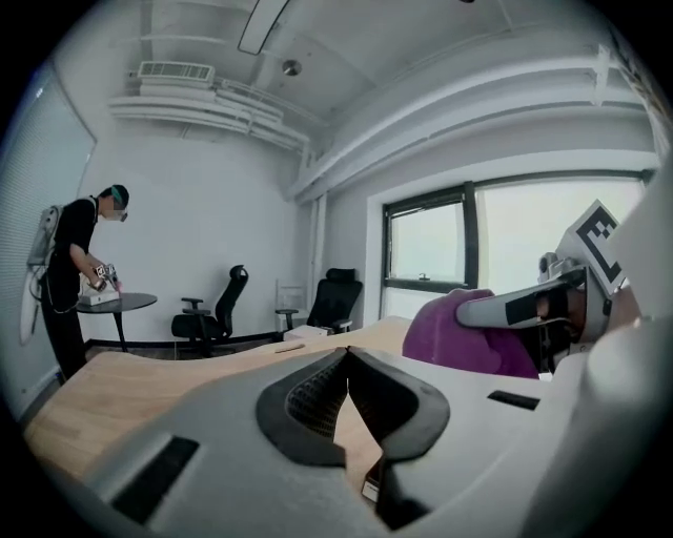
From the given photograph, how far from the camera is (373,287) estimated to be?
1.600 metres

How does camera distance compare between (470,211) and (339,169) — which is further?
(339,169)

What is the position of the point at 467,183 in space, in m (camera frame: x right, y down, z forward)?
(1.004, -0.700, 0.995)

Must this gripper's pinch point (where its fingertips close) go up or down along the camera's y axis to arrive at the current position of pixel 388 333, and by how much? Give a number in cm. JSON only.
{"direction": "down", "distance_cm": 23.3}

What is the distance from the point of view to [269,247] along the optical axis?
6.299 ft

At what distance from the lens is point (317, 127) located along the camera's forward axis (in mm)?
1801

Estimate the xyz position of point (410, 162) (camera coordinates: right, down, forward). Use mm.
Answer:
(581, -925, 1153)

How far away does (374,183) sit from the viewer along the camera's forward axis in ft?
4.797

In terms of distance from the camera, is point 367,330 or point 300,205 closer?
point 367,330

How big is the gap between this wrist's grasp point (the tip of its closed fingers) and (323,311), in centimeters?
146.6

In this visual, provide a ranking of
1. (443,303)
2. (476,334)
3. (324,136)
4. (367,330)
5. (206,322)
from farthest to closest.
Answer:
1. (324,136)
2. (206,322)
3. (367,330)
4. (443,303)
5. (476,334)

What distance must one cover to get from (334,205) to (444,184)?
127.7cm

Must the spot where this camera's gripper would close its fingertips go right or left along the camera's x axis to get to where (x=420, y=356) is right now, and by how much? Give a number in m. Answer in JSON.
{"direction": "right", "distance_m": 0.077}

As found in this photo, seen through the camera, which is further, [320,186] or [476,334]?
[320,186]

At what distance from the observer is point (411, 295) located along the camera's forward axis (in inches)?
58.15

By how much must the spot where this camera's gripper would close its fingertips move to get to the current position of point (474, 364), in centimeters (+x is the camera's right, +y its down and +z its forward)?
(11.5, 3.5, 0.0)

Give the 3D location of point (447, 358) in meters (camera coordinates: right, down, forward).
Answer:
(0.104, 0.089, 0.130)

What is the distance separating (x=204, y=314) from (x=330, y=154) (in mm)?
1712

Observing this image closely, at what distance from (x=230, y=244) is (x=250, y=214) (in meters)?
0.439

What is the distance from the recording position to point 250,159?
1.687 m

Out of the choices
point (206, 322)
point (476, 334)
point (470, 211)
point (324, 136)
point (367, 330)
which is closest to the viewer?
point (476, 334)

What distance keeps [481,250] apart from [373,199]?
1.097 metres

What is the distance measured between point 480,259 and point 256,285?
89.67 inches

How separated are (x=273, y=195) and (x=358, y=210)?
1175 mm

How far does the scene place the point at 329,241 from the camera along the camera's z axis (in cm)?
203.6

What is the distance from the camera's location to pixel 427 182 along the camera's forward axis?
1.132 metres

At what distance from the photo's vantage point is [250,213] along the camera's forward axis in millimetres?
1752
